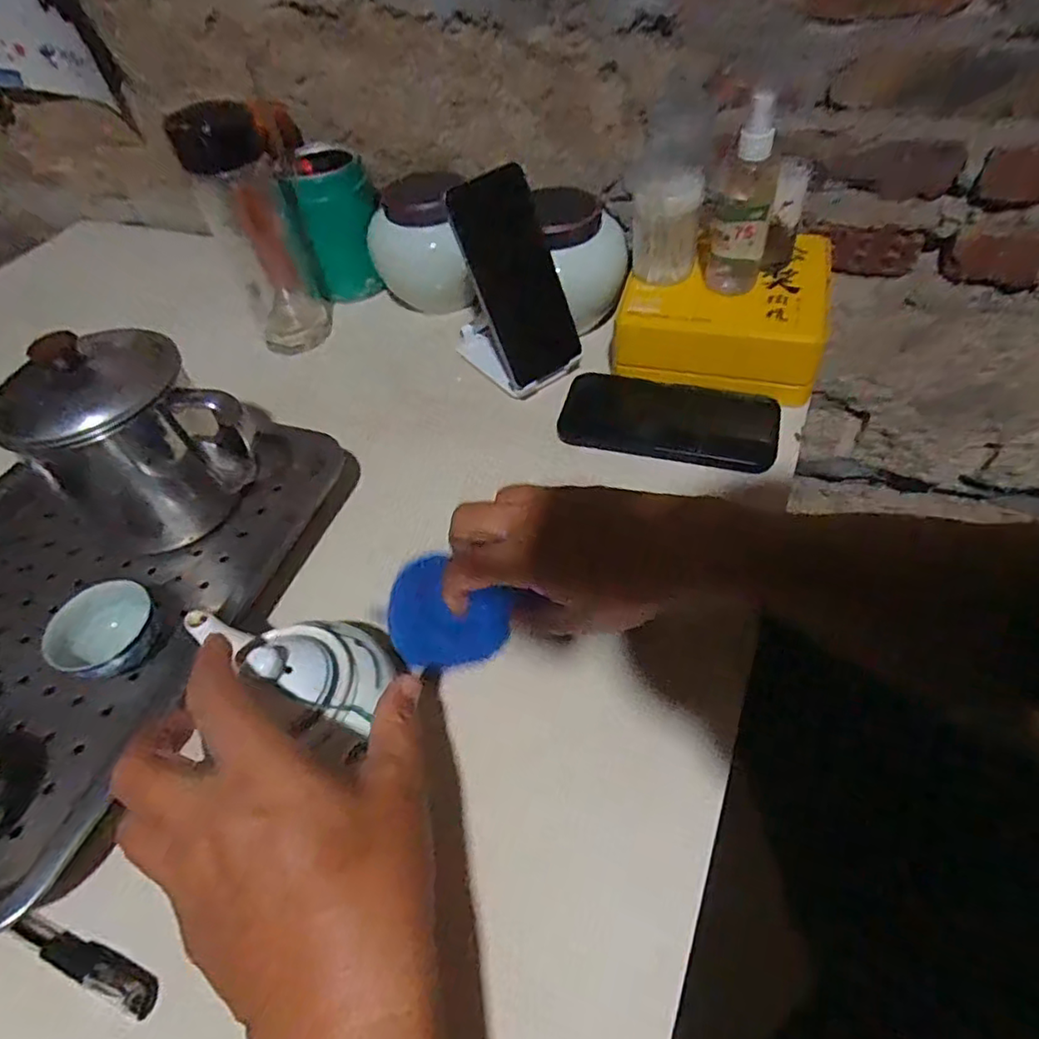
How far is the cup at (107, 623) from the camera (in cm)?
37.6
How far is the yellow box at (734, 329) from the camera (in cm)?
53.9
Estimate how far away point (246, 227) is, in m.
0.541
